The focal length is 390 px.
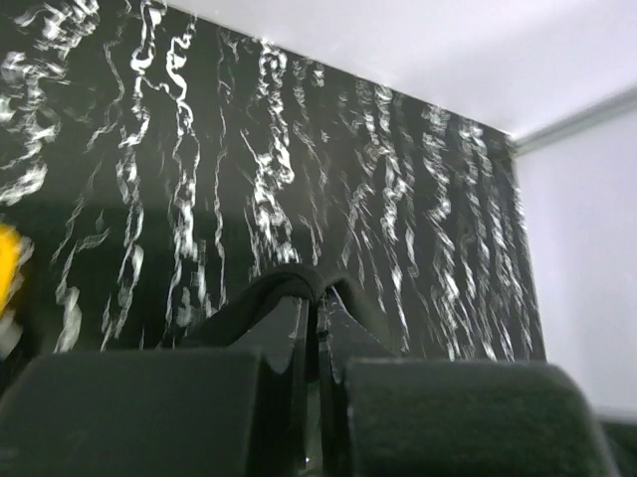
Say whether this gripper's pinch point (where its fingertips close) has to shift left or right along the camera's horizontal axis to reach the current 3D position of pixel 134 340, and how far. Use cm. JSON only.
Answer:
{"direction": "left", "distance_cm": 18.5}

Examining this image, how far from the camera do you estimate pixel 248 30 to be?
0.538m

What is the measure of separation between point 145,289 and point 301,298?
1.104ft

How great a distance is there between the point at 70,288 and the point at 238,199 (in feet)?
0.670

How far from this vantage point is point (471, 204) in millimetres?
737

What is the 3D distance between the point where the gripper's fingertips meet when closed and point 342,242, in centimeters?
40.7

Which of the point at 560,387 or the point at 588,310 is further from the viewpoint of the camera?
the point at 588,310

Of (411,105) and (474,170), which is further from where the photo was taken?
(474,170)

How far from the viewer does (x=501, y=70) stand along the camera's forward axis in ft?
2.099

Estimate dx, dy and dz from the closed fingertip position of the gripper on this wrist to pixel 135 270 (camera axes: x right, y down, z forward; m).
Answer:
(-0.190, 0.011, 0.253)

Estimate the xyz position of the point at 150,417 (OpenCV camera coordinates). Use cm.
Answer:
(-1.4, 1.5, 3.2)

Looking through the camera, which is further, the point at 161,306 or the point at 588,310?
the point at 588,310

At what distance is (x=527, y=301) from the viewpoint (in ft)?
2.521

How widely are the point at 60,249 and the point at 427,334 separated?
499 millimetres

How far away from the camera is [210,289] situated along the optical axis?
44.0 cm

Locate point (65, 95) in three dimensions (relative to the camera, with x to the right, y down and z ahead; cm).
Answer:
(-26.6, -15.3, 40.1)

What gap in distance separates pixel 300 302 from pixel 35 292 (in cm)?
35.1

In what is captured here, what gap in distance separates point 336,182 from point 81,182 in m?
0.324

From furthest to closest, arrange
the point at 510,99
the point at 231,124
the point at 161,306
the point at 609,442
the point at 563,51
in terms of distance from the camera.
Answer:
the point at 510,99
the point at 563,51
the point at 231,124
the point at 161,306
the point at 609,442

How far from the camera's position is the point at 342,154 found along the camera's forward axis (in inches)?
23.18

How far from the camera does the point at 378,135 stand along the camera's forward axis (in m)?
0.640

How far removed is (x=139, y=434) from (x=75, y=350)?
0.403m

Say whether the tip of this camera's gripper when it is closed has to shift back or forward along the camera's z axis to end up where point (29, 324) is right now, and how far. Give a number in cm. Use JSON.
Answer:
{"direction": "forward", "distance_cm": 19.7}

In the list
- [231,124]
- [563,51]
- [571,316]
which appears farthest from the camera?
[571,316]

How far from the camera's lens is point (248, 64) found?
0.532 meters

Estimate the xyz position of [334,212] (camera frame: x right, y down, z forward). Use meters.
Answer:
(0.021, -0.043, 0.558)

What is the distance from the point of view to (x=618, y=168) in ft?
2.457
